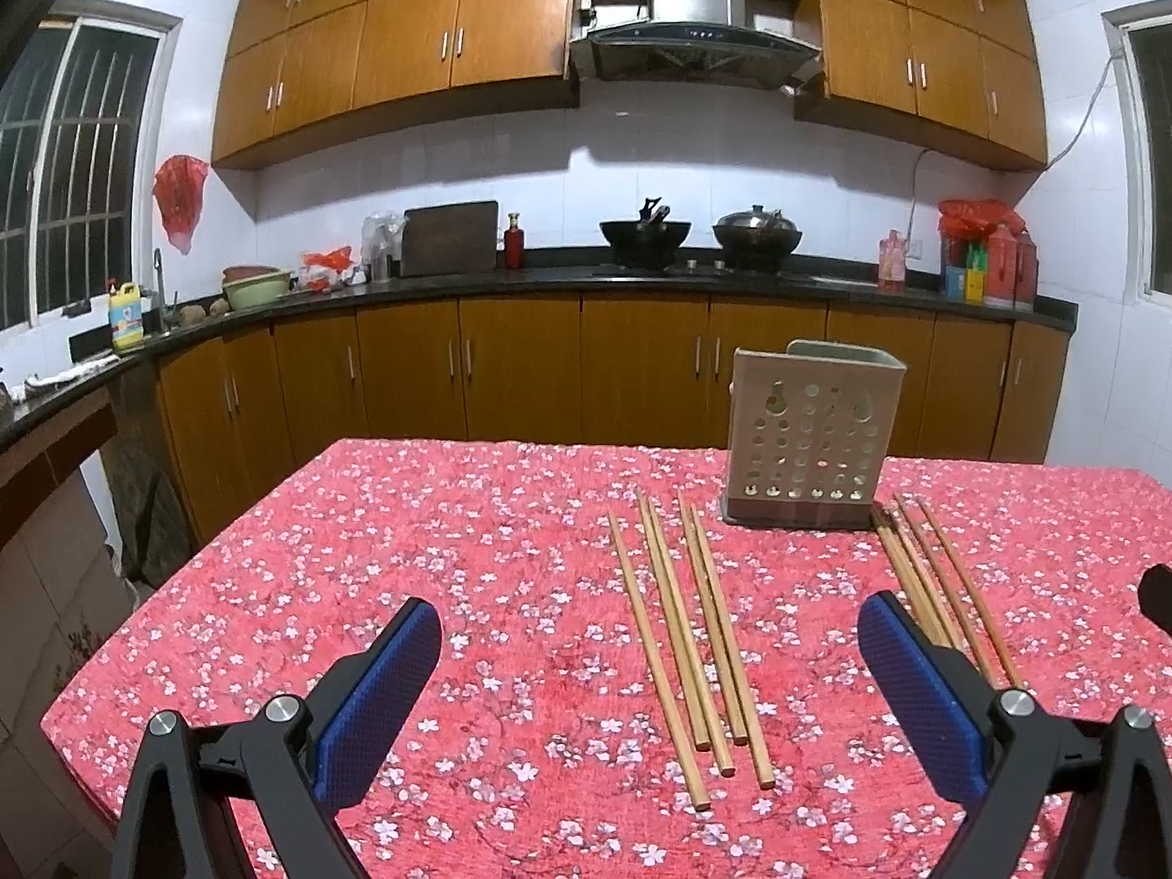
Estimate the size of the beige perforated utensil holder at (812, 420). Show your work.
True size ≈ 15.6 cm
Edge pixels: (805, 528), (822, 342)
Size in the image = √((822 − 805)² + (528 − 342)²) = 187 px
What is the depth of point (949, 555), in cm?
35.5
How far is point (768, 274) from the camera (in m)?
1.645
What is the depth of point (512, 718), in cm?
21.8
